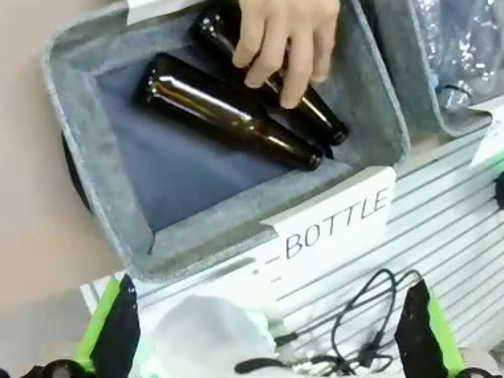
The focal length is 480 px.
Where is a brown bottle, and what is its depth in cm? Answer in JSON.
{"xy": [204, 102], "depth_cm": 47.4}
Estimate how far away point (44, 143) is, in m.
0.44
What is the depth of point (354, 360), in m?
0.73
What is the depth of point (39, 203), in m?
0.45
